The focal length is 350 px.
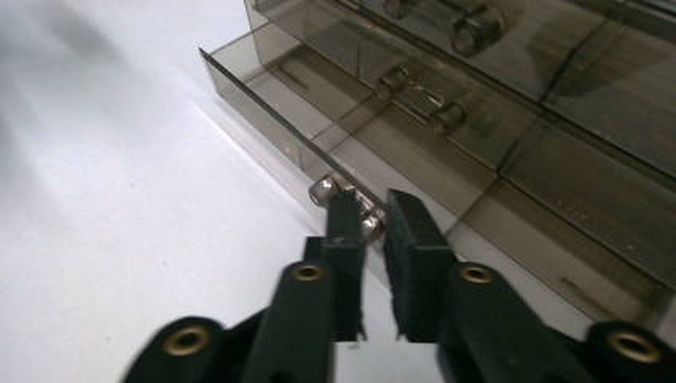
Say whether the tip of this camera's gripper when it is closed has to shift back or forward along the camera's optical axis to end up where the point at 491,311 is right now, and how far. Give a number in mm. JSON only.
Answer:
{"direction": "back", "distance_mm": 59}

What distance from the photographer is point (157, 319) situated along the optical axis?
0.141 metres

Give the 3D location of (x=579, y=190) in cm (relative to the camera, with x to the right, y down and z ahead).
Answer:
(7.5, 0.0, 10.6)

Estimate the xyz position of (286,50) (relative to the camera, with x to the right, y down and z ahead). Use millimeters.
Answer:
(-29, -81, 199)

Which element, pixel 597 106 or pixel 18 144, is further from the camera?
pixel 18 144

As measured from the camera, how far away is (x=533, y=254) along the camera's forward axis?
0.479ft

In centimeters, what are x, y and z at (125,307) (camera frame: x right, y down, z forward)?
(-8.9, 4.8, 14.4)

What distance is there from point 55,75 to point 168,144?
0.109 meters

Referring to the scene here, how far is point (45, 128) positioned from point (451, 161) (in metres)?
0.229

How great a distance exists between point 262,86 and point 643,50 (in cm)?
17.8

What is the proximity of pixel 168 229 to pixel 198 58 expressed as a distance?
124mm

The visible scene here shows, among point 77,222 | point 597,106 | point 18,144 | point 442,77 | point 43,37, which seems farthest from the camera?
point 43,37

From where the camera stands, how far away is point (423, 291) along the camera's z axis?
0.069m

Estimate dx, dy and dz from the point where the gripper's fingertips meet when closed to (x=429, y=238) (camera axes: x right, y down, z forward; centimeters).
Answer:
(1.0, 0.3, -4.3)

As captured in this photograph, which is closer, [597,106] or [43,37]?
[597,106]

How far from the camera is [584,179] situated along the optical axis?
10.2 centimetres

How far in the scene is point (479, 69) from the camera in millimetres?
106

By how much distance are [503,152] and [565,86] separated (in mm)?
32

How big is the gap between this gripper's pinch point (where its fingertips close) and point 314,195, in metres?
0.033

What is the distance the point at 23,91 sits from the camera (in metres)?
0.217

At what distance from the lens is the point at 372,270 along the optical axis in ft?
0.473

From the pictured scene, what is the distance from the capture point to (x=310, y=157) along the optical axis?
0.150 m

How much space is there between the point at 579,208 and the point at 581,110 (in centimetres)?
3.5

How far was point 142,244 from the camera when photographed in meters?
0.158

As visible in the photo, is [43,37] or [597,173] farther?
[43,37]

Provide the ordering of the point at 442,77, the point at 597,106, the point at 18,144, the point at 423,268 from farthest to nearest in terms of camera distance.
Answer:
the point at 18,144
the point at 442,77
the point at 597,106
the point at 423,268

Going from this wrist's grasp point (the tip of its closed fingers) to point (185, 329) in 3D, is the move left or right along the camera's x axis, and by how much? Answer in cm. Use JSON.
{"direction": "left", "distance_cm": 3.2}
